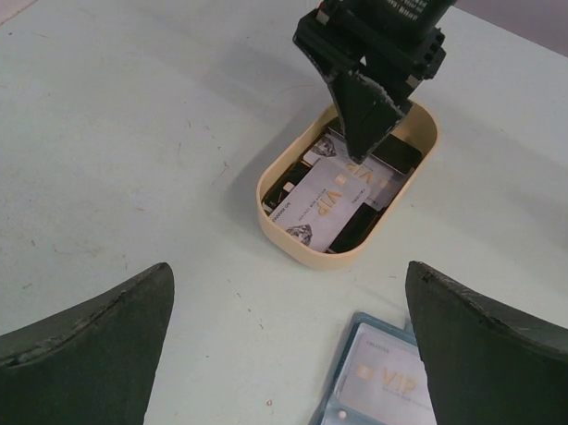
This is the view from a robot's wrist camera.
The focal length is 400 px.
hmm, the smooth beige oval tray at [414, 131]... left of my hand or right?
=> Right.
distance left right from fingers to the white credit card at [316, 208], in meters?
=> 0.022 m right.
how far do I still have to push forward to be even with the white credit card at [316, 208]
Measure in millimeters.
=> 145 mm.
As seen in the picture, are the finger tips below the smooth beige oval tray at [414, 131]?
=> Yep.
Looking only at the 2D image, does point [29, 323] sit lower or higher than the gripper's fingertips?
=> Lower.
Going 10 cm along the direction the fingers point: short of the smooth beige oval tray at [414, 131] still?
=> Yep.
